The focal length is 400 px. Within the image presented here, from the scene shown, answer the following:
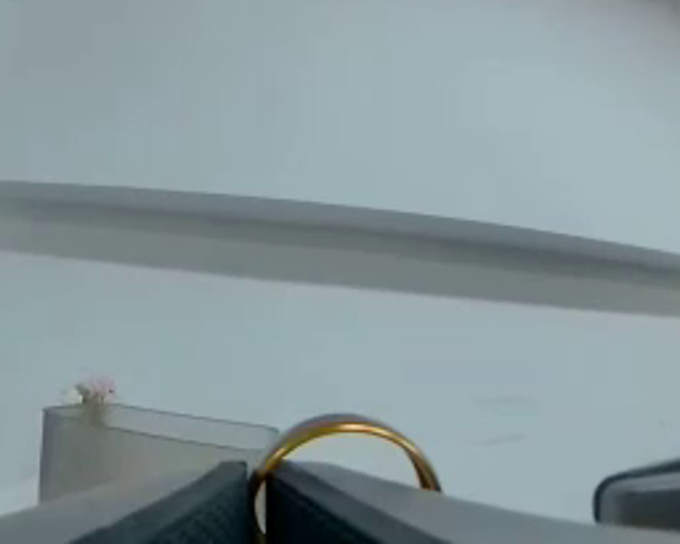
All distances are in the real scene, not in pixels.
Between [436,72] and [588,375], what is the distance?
944 mm

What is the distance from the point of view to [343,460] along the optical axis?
912 mm

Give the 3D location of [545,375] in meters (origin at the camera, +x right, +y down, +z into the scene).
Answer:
(0.565, 0.279, 1.065)

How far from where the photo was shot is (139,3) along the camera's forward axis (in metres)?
0.97

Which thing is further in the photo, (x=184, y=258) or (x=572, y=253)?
(x=572, y=253)

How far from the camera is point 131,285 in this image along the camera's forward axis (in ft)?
3.02

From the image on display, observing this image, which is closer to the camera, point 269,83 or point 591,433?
point 269,83

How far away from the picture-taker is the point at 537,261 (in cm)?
113.1

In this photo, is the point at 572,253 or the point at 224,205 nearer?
the point at 224,205

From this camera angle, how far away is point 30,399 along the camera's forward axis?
2.633 ft

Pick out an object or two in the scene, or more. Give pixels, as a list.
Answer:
- thin gold metal clothes hanger [343, 423]

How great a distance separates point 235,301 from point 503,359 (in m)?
0.71

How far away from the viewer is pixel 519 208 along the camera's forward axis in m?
0.99

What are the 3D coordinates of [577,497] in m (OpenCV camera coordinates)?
(0.688, 0.623, 1.015)

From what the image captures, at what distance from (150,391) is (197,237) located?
1.343ft

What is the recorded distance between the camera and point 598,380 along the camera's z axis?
109.4 cm

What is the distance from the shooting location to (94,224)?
93.7cm

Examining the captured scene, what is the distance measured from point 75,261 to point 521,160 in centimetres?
121.4
